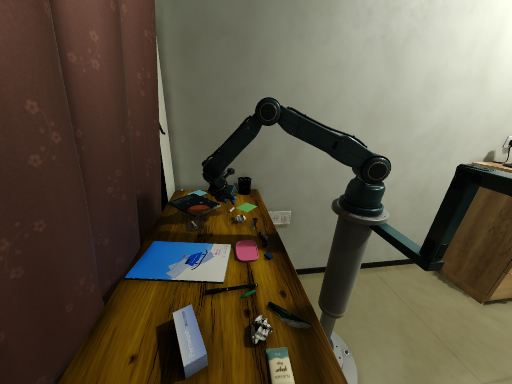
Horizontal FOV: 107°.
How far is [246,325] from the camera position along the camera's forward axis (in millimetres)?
426

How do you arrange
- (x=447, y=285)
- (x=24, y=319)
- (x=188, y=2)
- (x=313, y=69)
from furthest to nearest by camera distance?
(x=447, y=285), (x=313, y=69), (x=188, y=2), (x=24, y=319)

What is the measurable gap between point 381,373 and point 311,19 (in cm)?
181.0

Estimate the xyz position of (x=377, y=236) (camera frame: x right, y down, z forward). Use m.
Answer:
(0.992, 0.363, 1.551)

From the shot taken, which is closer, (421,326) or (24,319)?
(24,319)

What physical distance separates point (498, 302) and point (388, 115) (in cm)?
162.9

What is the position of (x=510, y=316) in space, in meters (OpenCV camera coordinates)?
(1.745, 0.854, 1.303)

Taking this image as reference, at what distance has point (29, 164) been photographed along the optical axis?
0.256m

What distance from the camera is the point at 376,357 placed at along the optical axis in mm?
1040

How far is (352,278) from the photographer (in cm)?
71.2

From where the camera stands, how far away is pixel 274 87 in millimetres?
1011

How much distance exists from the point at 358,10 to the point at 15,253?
1461 mm

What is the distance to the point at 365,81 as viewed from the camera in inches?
42.32

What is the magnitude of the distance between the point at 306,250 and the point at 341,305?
0.721 meters

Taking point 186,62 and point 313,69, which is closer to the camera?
point 186,62

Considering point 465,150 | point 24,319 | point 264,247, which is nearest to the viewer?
point 24,319

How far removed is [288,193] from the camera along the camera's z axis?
126.6 cm

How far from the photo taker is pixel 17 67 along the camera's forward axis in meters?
0.230

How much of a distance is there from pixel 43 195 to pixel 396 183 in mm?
1729

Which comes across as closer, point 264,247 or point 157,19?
point 264,247

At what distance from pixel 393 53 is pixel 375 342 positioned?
1642 mm

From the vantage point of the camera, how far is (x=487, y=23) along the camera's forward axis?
1064 millimetres

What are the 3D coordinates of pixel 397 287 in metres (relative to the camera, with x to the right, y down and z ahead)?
(1.107, 0.747, 1.486)
